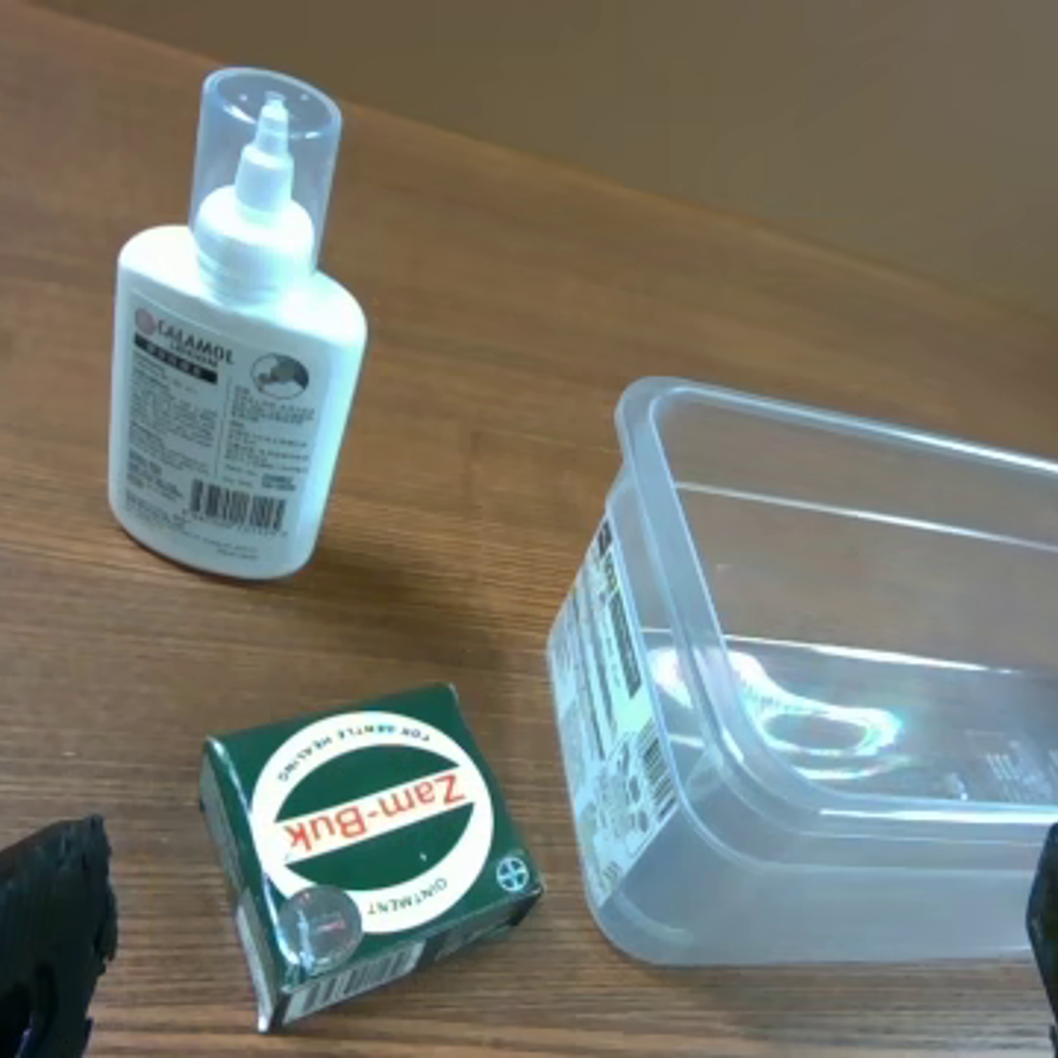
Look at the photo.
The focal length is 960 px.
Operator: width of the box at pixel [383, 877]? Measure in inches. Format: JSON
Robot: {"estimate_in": 2.5}
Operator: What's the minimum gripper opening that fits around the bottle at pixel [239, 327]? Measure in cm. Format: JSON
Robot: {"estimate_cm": 6.2}
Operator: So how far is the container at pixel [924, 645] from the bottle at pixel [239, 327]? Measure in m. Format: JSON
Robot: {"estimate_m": 0.269}
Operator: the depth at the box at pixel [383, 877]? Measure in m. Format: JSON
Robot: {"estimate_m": 0.210}
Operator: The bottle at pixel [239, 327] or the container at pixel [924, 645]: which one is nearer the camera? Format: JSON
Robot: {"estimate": "bottle"}
